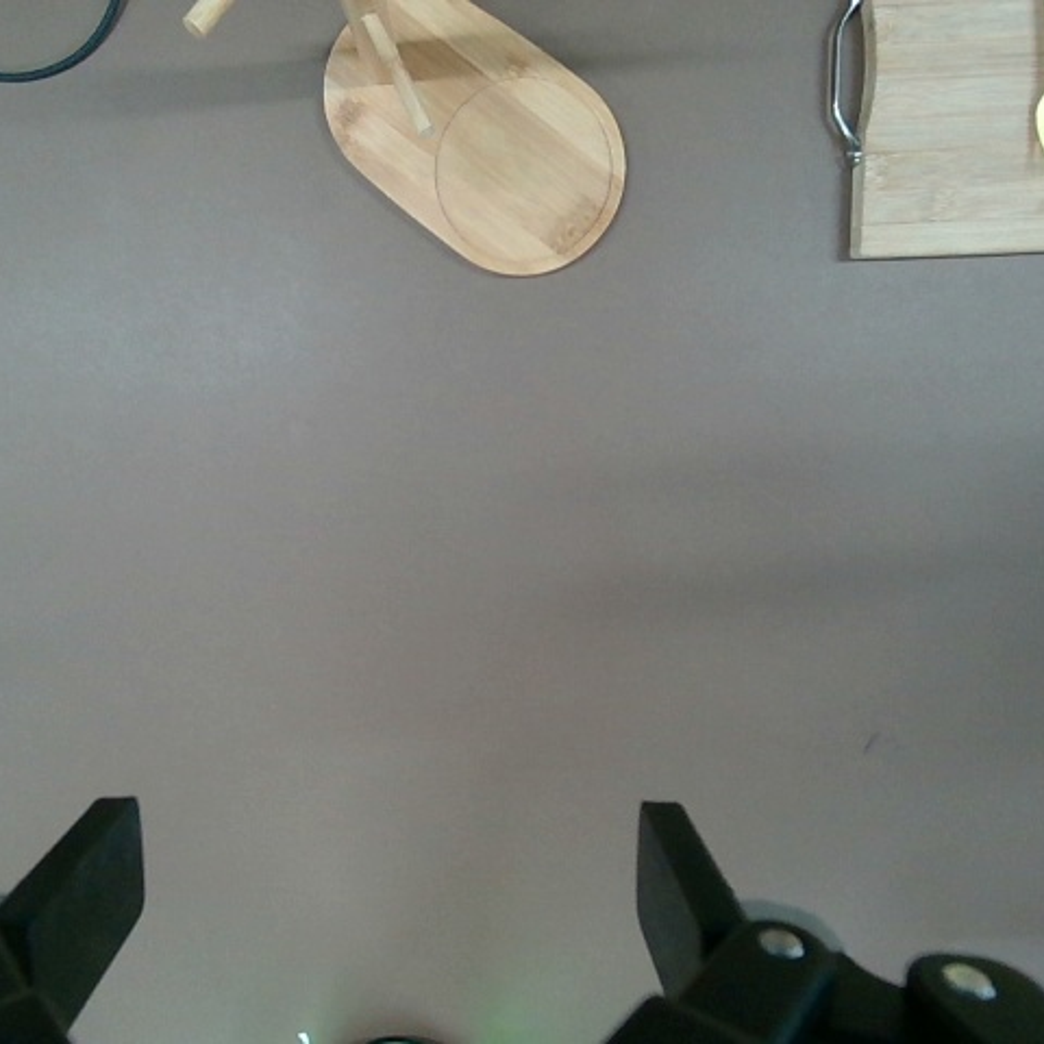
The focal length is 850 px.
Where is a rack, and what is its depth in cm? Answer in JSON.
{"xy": [479, 140], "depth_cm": 56.4}
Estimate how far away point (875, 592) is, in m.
0.62
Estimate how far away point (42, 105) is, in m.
0.58
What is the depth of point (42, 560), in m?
0.63
